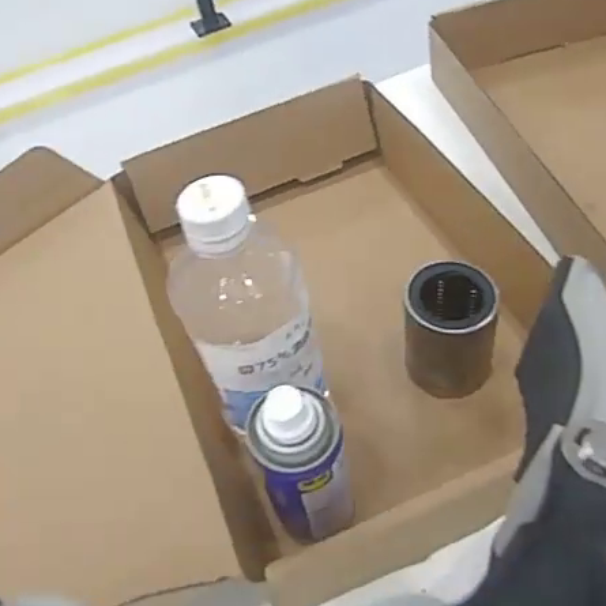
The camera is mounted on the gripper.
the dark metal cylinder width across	46 mm
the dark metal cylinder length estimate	80 mm
